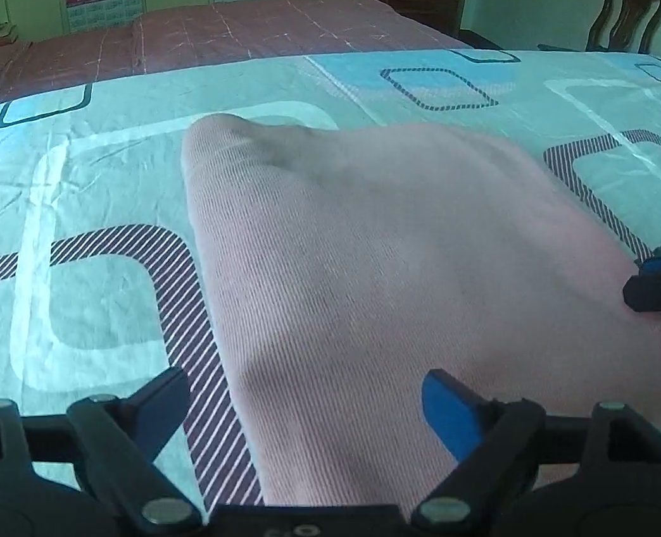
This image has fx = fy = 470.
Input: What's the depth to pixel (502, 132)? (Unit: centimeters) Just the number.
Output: 42.5
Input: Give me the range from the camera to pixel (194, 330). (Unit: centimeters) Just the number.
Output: 22.9
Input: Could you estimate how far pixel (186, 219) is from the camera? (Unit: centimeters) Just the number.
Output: 29.1
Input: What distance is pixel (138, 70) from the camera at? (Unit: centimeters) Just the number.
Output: 112.7
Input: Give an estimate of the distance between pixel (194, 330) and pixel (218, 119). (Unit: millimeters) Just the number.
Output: 156
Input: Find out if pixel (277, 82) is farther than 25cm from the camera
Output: Yes
